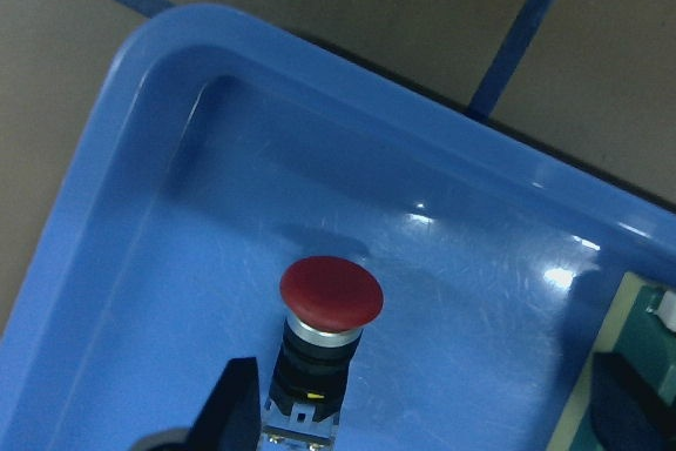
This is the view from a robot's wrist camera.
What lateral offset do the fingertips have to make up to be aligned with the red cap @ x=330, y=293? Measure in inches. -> 1.2 in left, approximately.
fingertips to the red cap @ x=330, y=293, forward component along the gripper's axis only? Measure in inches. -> 1.3 in in the pointing direction.
